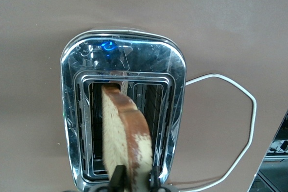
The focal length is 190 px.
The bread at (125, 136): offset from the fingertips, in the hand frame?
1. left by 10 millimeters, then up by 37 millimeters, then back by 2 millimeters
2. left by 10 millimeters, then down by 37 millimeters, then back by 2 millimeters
1.
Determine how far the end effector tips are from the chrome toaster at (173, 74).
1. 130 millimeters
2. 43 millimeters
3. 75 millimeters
1.
